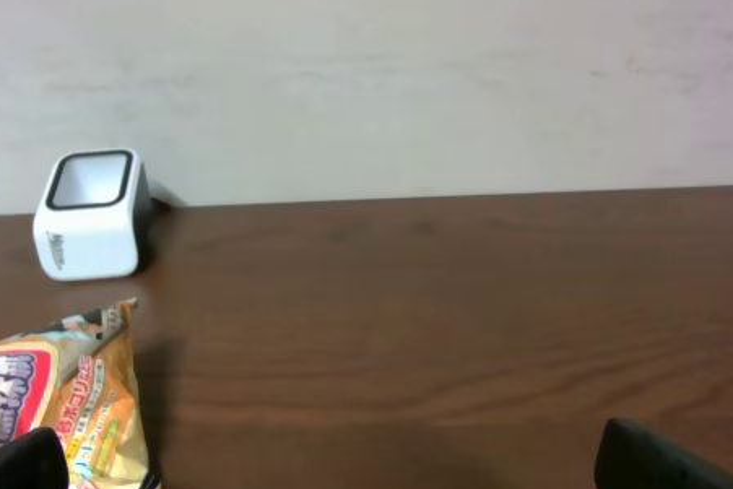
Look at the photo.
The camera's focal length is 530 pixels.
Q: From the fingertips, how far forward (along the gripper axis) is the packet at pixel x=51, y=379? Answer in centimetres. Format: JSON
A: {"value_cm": 13.3}
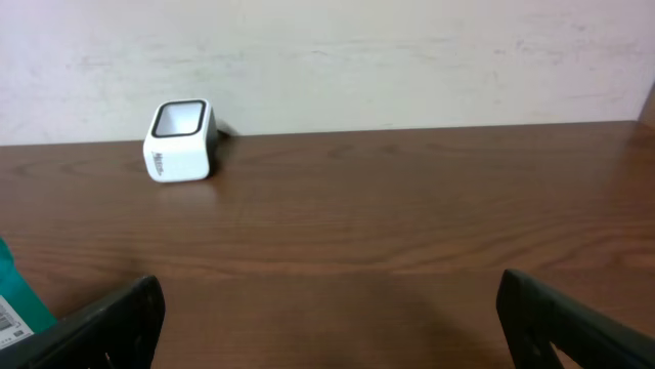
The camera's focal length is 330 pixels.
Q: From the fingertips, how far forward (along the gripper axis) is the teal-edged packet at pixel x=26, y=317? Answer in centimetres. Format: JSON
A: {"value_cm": 9.3}
